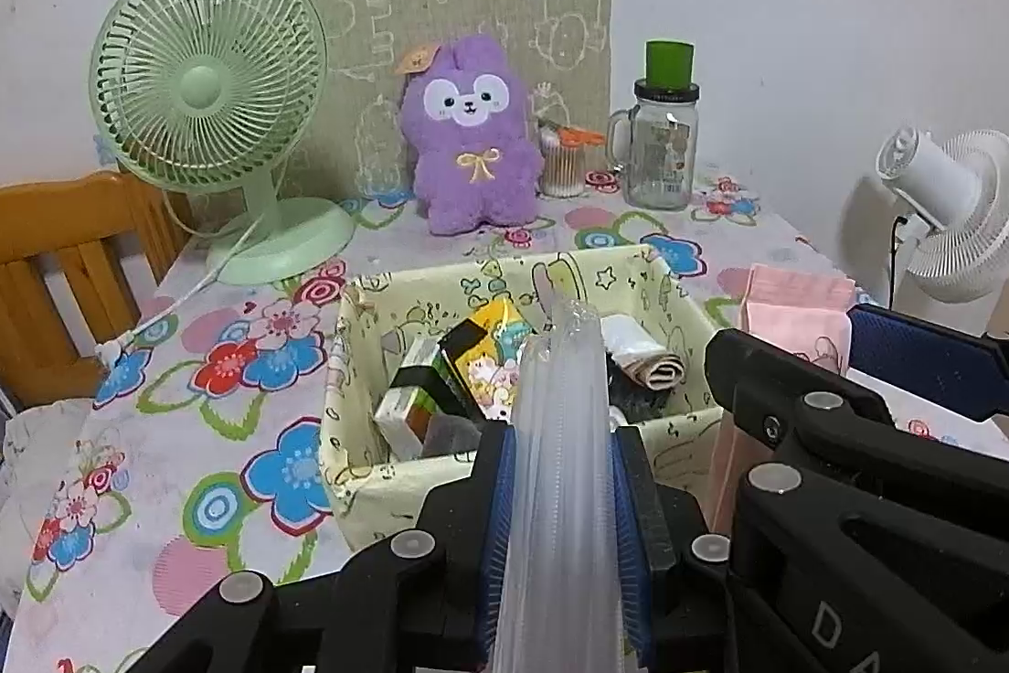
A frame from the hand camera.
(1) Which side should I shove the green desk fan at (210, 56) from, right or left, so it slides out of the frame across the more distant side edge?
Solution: left
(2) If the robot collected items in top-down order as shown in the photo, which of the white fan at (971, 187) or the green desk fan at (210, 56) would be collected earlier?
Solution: the green desk fan
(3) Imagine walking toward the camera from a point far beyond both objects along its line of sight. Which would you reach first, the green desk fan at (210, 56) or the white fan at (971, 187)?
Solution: the white fan
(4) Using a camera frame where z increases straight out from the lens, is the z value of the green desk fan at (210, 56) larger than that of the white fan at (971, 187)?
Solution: no
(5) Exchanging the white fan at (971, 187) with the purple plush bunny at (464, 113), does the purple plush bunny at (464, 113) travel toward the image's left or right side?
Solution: right
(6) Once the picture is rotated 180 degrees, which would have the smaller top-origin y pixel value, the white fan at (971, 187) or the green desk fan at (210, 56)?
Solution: the white fan
